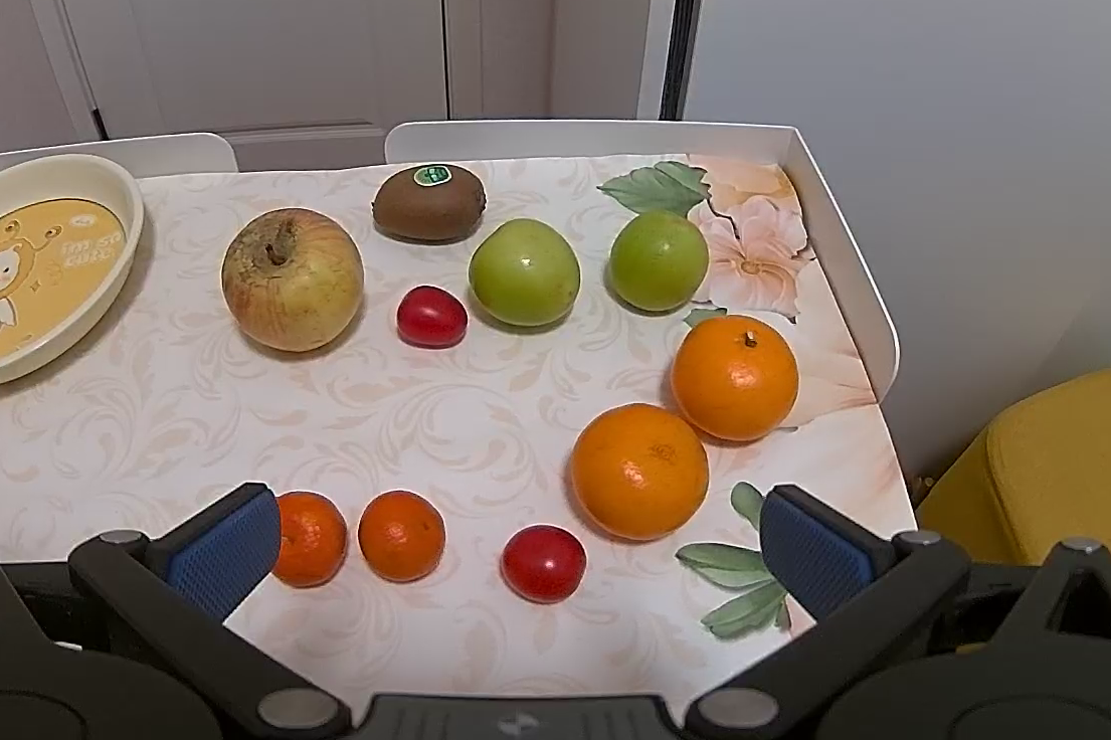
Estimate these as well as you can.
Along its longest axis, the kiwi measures 66 mm.
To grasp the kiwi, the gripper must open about 46 mm.
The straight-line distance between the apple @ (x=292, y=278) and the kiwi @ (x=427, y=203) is 105 mm.
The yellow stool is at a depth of 668 mm.
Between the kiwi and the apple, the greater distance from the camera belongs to the kiwi.
